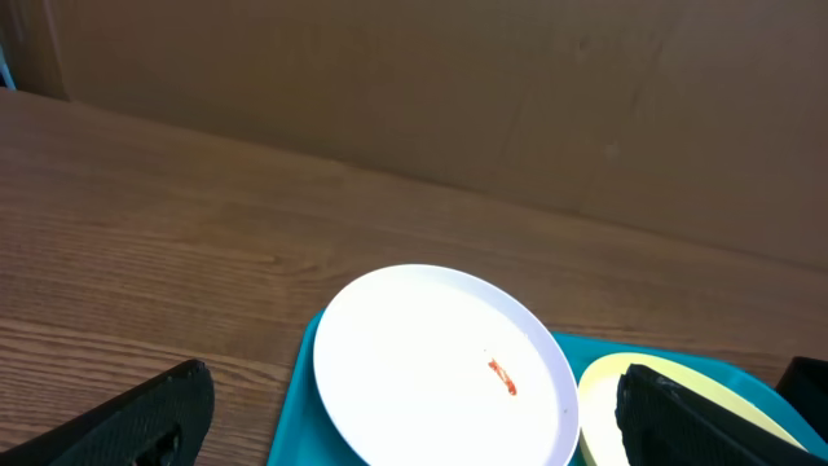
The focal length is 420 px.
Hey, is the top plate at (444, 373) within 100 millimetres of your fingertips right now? no
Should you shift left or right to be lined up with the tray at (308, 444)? left
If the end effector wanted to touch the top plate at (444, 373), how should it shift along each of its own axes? 21 millimetres to the right, 150 millimetres down, 156 millimetres forward
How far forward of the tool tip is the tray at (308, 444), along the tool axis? 93 millimetres
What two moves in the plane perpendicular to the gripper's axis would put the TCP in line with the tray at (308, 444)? 62 millimetres to the left, 144 millimetres down
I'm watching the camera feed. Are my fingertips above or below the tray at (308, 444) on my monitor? above
